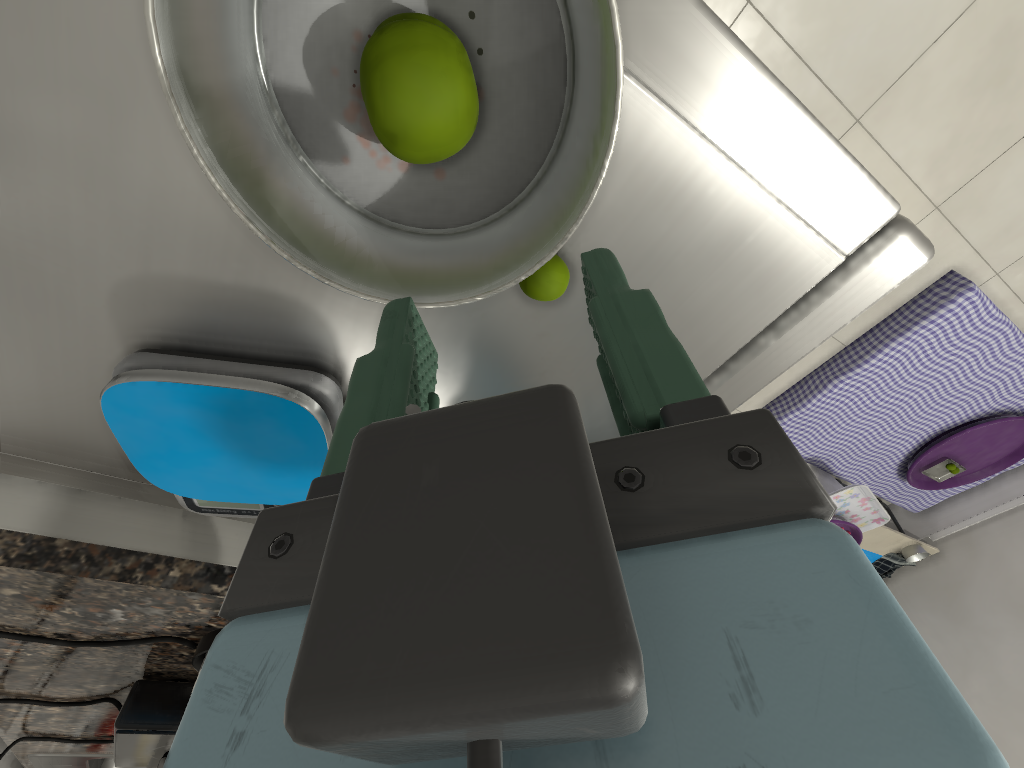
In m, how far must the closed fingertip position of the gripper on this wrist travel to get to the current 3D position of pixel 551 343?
0.164

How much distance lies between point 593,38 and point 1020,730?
2867mm

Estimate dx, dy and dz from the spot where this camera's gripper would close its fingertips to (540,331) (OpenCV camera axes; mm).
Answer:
(24, -10, 153)

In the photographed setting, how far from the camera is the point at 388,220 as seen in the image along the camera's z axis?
0.246 m

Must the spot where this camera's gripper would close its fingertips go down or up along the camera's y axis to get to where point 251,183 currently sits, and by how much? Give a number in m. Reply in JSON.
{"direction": "up", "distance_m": 0.056}

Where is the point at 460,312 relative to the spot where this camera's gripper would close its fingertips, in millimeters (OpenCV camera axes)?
(-32, -21, 138)

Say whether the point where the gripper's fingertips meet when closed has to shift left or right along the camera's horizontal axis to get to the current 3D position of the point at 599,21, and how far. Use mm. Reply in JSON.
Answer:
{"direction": "right", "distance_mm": 33}

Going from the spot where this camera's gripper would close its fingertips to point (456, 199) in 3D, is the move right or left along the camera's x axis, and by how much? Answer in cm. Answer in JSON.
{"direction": "left", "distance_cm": 2.8}

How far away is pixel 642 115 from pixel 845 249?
16.9 centimetres

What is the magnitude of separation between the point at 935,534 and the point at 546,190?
284.9 cm

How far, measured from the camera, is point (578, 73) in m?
0.197

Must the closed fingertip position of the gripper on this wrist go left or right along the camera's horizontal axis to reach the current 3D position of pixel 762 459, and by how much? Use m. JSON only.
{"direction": "right", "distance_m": 0.041}

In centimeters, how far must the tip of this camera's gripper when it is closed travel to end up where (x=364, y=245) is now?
11.0

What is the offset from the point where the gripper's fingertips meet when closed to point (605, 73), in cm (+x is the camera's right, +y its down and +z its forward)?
(3.7, -8.4, -0.1)

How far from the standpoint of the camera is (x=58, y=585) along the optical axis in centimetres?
39.9

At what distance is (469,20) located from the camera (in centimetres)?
18.9

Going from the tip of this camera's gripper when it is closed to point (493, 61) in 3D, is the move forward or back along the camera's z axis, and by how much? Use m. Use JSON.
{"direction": "forward", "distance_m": 0.043}

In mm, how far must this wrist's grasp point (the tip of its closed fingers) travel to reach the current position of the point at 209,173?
120

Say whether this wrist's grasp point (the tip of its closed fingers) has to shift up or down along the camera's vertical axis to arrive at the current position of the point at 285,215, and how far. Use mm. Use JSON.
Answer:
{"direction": "up", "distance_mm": 48}

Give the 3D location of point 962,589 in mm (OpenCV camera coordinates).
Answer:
(2026, 924, 1927)
